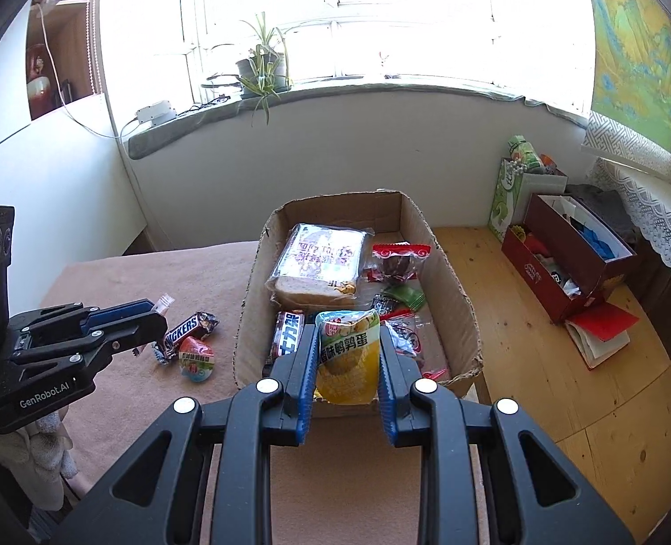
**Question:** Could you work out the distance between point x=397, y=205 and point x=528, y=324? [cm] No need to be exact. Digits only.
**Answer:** 45

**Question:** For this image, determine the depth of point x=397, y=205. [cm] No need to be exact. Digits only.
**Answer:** 35

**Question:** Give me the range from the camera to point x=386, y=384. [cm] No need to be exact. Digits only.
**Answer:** 8

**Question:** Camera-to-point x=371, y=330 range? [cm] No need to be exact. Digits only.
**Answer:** 10

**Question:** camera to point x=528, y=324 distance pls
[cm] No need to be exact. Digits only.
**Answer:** 51

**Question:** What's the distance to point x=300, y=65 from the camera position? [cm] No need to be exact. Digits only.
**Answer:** 108

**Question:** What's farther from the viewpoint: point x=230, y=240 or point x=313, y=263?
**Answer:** point x=230, y=240

